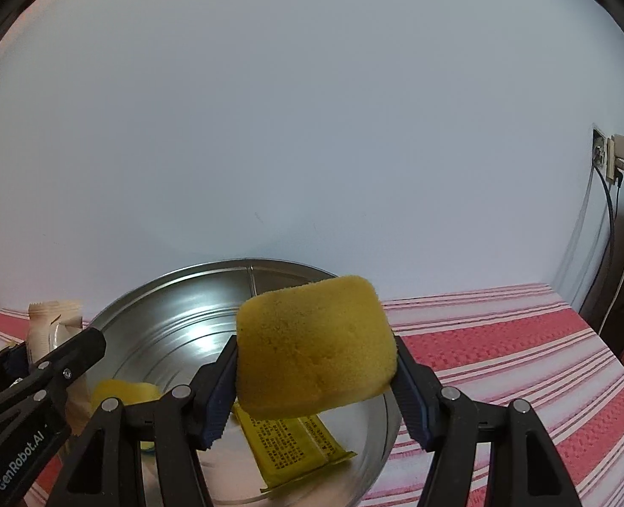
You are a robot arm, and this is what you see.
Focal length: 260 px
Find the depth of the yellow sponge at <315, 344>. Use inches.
3.6in.

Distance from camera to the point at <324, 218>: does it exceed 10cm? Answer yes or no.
Yes.

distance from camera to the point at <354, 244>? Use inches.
10.6in.

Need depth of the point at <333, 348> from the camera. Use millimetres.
91mm.

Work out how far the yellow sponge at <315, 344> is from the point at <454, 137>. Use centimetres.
24.2cm.

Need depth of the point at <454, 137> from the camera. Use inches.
8.5in.

